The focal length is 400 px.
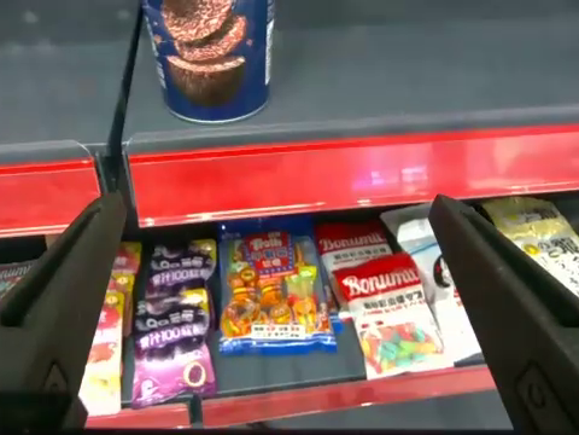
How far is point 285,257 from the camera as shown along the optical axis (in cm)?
61.6

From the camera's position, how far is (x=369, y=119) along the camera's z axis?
230mm

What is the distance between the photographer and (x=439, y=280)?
60.7 centimetres

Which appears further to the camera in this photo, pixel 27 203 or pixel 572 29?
pixel 572 29

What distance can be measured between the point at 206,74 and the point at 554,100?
20.5 cm

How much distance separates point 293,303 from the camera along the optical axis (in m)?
0.568

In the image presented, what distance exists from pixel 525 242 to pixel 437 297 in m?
0.205

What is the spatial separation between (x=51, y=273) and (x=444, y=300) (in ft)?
1.939

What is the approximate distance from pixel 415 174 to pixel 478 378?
0.461 metres

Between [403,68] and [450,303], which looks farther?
[450,303]

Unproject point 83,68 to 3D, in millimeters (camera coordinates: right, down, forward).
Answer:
(-142, -103, 262)

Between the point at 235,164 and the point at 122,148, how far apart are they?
6.9cm

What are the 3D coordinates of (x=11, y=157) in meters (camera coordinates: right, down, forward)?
(-0.145, -0.031, 0.194)

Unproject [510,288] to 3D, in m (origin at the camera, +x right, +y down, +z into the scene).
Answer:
(0.049, 0.016, 0.095)

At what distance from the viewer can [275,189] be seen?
0.223m

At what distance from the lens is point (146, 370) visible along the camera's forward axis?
1.645ft

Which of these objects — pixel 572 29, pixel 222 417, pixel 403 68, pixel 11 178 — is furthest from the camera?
pixel 222 417

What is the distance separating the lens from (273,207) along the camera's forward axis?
226 mm

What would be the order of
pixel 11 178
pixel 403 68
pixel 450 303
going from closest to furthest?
pixel 11 178, pixel 403 68, pixel 450 303

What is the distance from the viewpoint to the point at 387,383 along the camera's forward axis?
54.5 centimetres

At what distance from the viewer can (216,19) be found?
184mm

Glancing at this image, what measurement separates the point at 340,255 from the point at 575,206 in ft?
1.584
